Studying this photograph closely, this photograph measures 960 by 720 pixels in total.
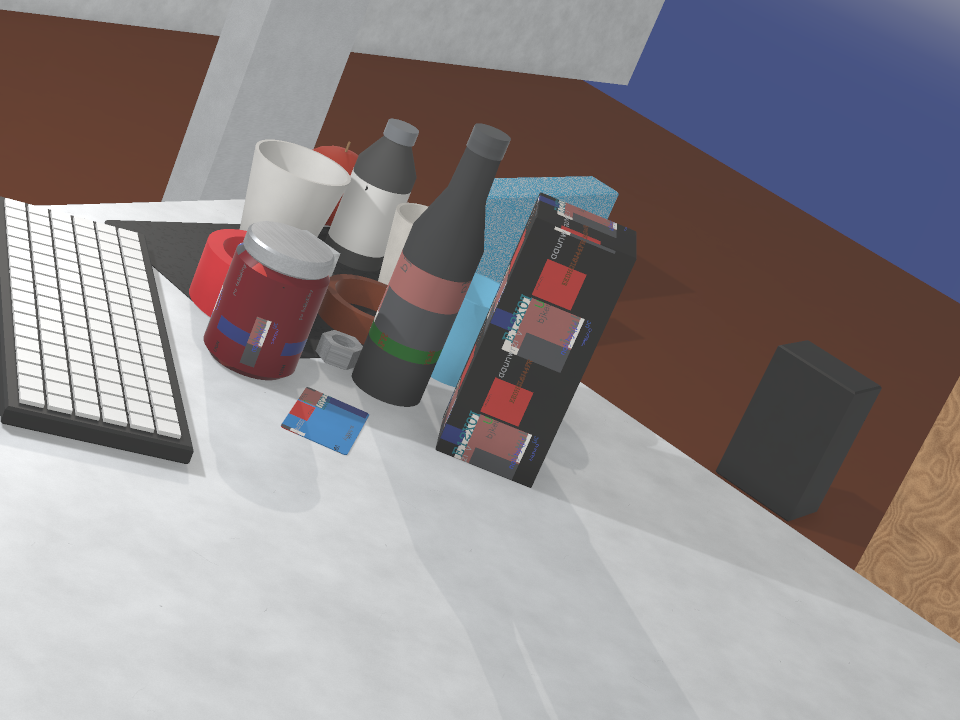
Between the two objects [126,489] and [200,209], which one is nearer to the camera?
[126,489]

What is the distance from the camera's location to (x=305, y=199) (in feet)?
5.507

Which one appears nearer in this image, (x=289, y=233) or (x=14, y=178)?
(x=289, y=233)

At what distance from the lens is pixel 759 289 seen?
17.404 ft

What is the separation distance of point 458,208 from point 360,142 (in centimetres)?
364.2

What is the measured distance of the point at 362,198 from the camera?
1.746m

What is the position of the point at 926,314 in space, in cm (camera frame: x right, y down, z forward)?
(133.7, -13.6, 575.0)

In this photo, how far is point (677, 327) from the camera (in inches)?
186.57

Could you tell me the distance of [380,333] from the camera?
1522 millimetres

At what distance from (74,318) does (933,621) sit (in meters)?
2.313

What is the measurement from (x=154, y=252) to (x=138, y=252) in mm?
58

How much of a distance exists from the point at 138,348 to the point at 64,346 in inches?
2.32

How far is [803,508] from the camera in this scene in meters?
3.932

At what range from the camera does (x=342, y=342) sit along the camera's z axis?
157.6cm

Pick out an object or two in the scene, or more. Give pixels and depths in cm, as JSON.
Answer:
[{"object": "bottle", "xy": [374, 198], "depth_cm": 174.4}, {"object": "jar", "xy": [269, 301], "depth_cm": 144.4}]

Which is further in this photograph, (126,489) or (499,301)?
(499,301)

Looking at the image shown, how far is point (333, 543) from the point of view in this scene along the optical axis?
1296mm

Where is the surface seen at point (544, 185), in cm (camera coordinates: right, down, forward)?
(13.7, -37.1, 408.6)
